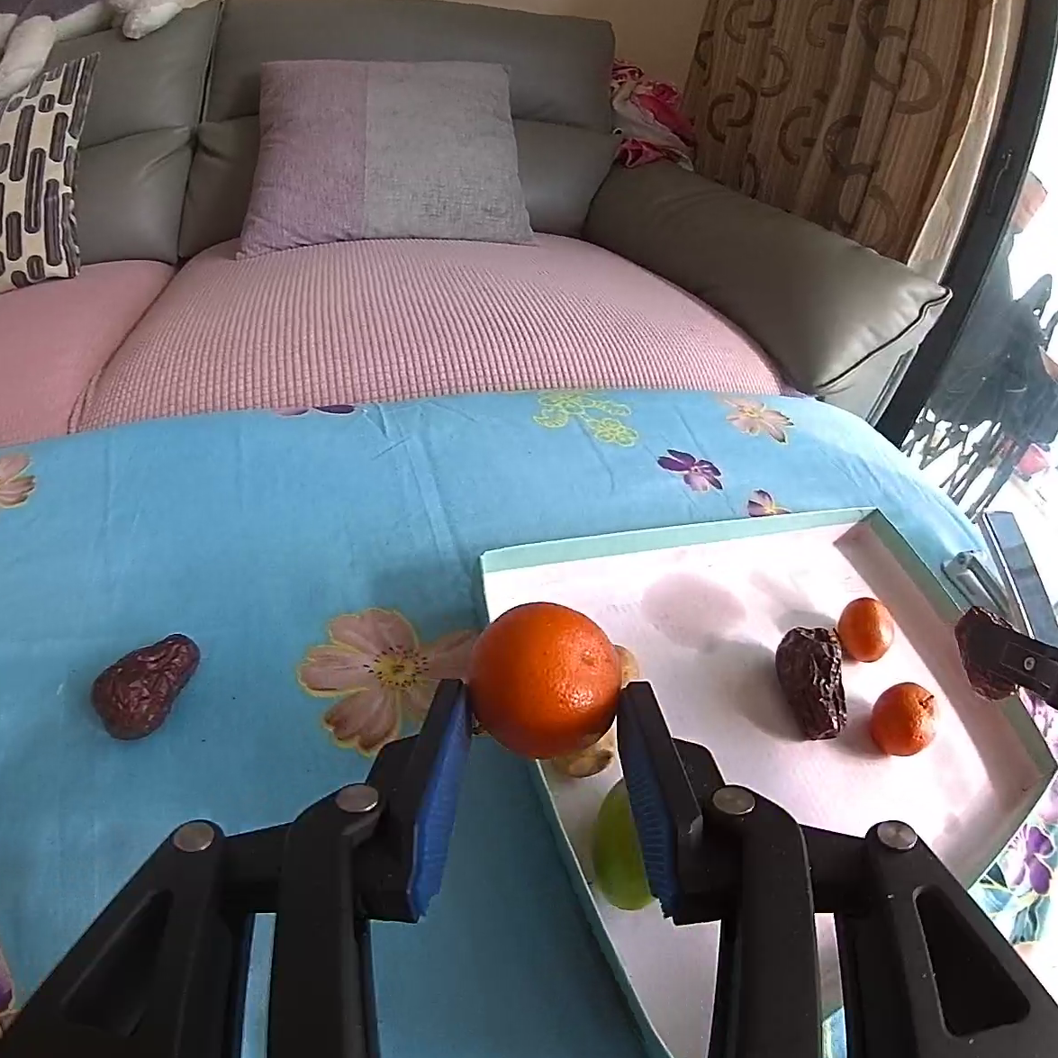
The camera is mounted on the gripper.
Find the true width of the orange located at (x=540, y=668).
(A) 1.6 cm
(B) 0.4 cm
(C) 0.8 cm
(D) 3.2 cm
D
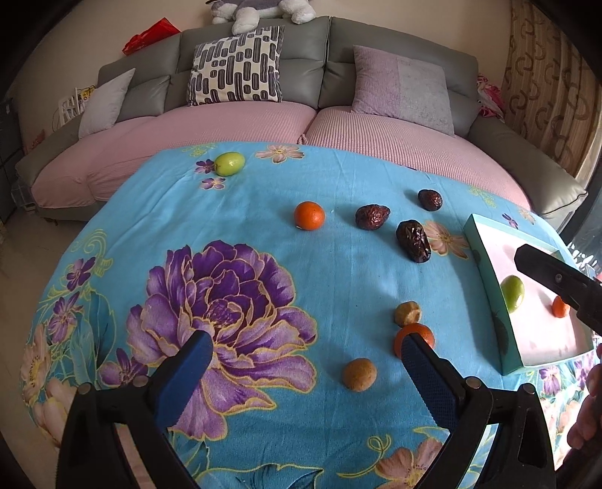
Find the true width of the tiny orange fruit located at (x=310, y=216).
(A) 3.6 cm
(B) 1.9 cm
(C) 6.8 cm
A
